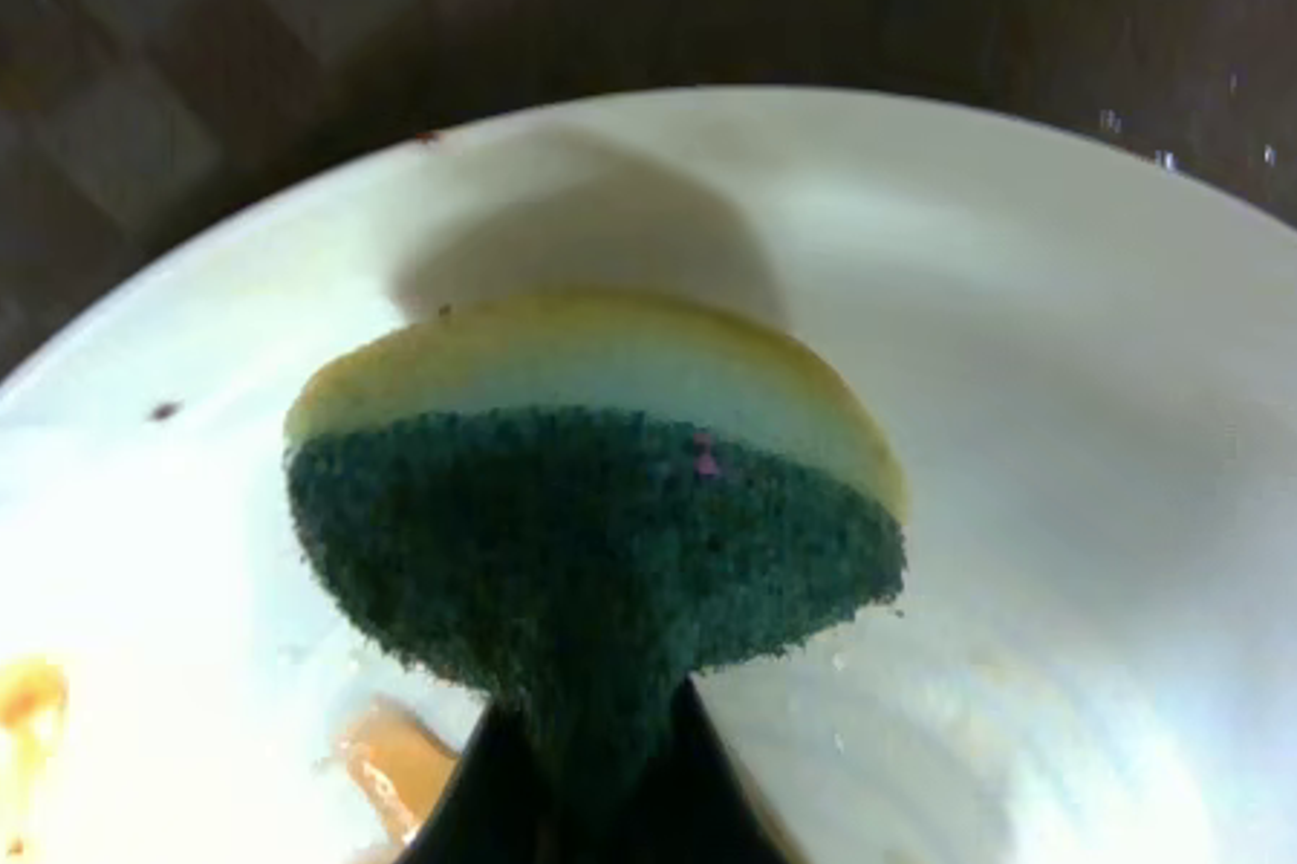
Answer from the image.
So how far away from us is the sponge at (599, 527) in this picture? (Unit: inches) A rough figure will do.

Approximately 3 in.

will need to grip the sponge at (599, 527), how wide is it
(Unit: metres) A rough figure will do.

That'd be about 0.04 m.

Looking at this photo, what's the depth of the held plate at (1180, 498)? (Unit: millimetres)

I'd estimate 100 mm.

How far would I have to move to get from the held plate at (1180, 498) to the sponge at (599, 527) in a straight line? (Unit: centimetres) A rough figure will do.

About 7 cm.

